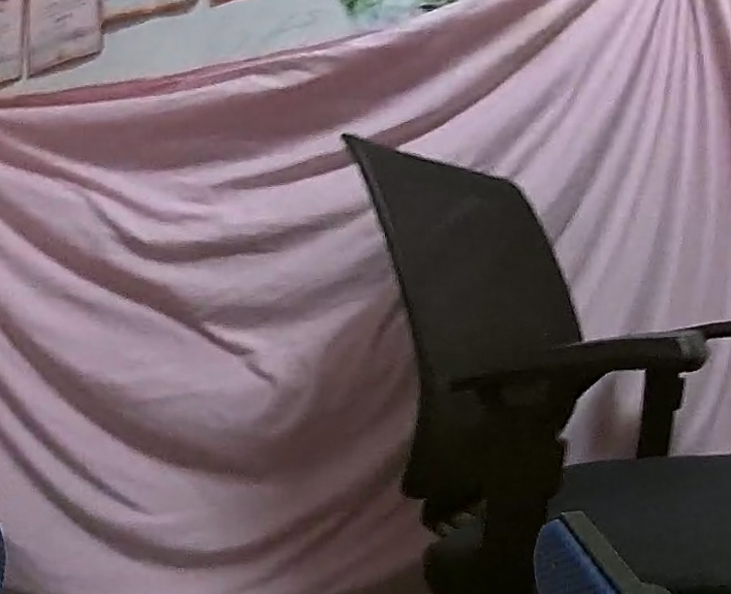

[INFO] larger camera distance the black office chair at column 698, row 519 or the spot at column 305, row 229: the spot at column 305, row 229
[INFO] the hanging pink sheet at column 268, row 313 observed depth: 108 centimetres
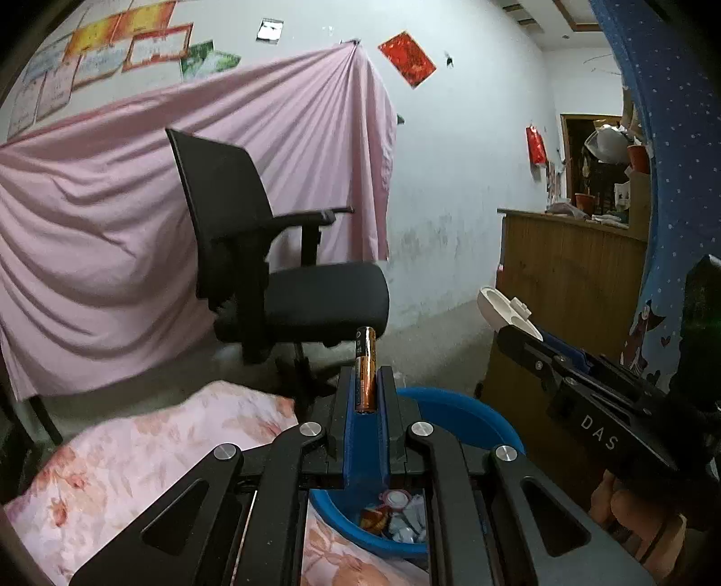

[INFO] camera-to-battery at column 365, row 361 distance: 13 centimetres
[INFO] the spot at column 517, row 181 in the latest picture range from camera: 194 centimetres
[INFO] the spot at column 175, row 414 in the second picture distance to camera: 26 centimetres
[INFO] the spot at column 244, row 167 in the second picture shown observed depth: 77 centimetres
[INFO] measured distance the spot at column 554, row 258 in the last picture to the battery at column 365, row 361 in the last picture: 63 centimetres
